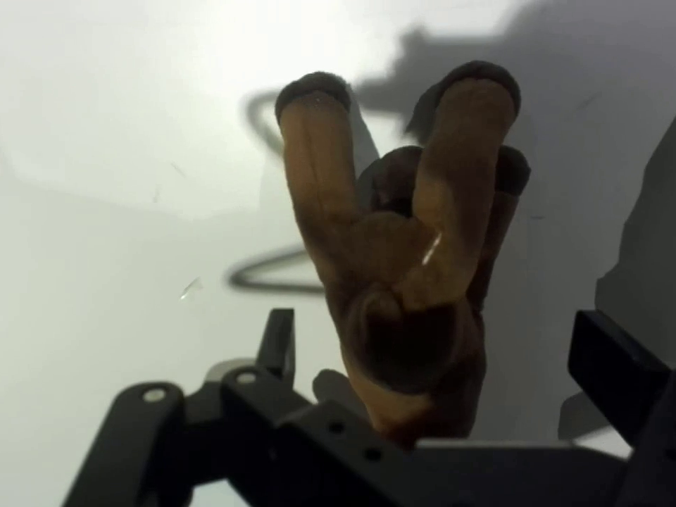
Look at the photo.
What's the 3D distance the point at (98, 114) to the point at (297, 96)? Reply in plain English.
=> Around 9.8 cm.
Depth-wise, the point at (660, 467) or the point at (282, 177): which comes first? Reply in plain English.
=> That's the point at (660, 467).
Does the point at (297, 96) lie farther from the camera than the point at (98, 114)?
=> nope
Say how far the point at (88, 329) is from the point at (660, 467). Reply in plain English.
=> My estimate is 26.2 cm.
